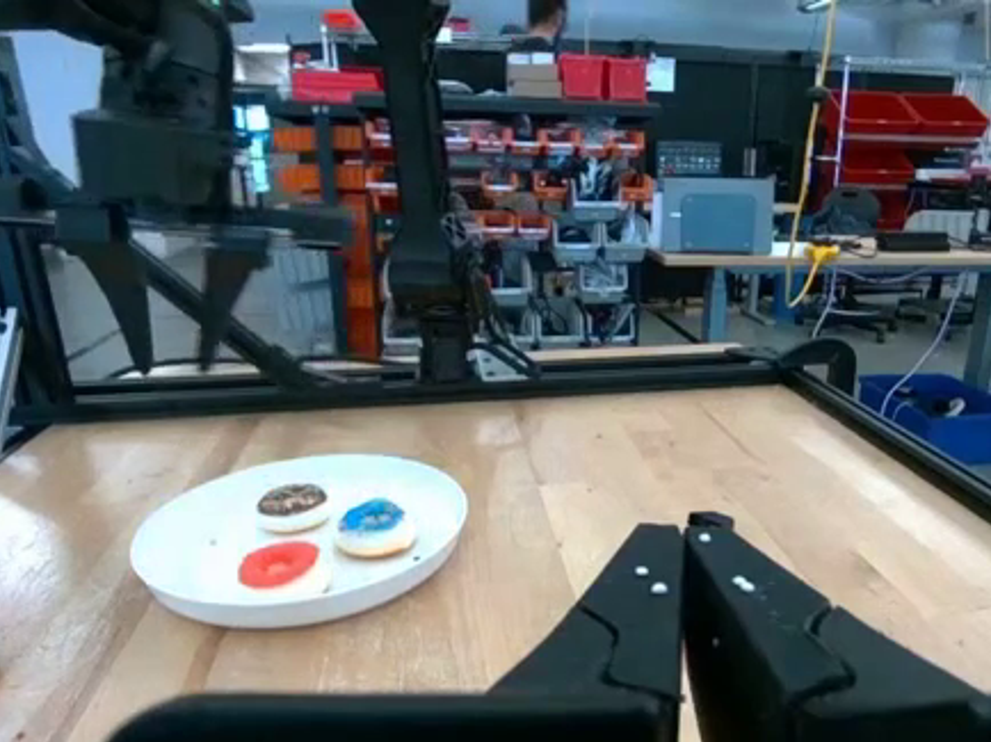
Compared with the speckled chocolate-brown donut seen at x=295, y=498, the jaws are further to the right in the image.
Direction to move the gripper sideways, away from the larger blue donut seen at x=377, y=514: right.
